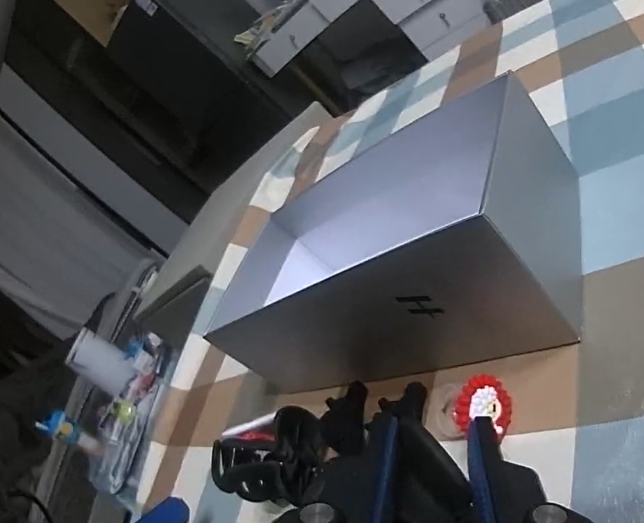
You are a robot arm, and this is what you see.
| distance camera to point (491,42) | 43 cm. |
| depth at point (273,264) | 28 cm. |
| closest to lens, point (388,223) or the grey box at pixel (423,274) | The grey box at pixel (423,274). |
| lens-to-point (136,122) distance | 250 cm. |
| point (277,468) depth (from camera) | 17 cm. |
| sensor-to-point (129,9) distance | 180 cm. |
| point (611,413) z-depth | 11 cm. |
